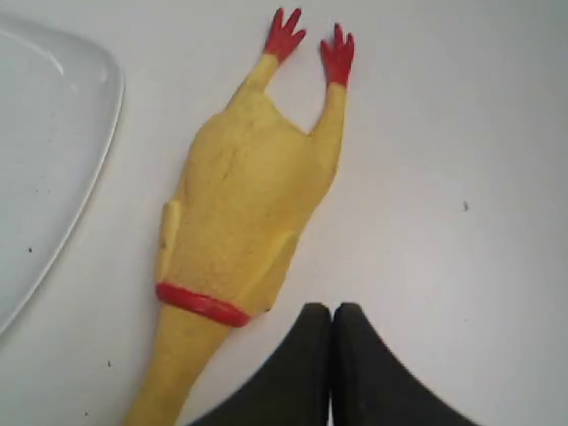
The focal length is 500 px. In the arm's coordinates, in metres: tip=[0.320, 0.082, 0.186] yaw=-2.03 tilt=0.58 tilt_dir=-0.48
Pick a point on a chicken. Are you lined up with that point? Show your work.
Chicken: at (257, 174)
Going straight down, the gripper lands at: (315, 352)
Error right in the image ~ -0.034 m
Error up in the image ~ 0.092 m
Image right, in the arm's axes = (cos(yaw), sin(yaw)) = (cos(-2.03), sin(-2.03)) = (-0.443, -0.896)
Image up, in the arm's axes = (-sin(yaw), cos(yaw)) = (0.896, -0.443)
Move = error right * image right + error up * image up = -0.034 * (-0.443, -0.896) + 0.092 * (0.896, -0.443) = (0.097, -0.010) m
Target = tip + move = (0.320, 0.082) + (0.097, -0.010) = (0.417, 0.072) m
Distance to move = sqrt(0.097**2 + (-0.010)**2) = 0.098 m
Lined up (within 0.02 m)? 0.098 >= 0.02, so no
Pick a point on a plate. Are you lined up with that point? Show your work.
Plate: at (61, 82)
Going straight down, the gripper lands at: (315, 352)
Error right in the image ~ -0.182 m
Error up in the image ~ 0.181 m
Image right, in the arm's axes = (cos(yaw), sin(yaw)) = (cos(-2.03), sin(-2.03)) = (-0.443, -0.896)
Image up, in the arm's axes = (-sin(yaw), cos(yaw)) = (0.896, -0.443)
Move = error right * image right + error up * image up = -0.182 * (-0.443, -0.896) + 0.181 * (0.896, -0.443) = (0.243, 0.083) m
Target = tip + move = (0.320, 0.082) + (0.243, 0.083) = (0.563, 0.165) m
Distance to move = sqrt(0.243**2 + 0.083**2) = 0.257 m
Lined up (within 0.02 m)? 0.257 >= 0.02, so no
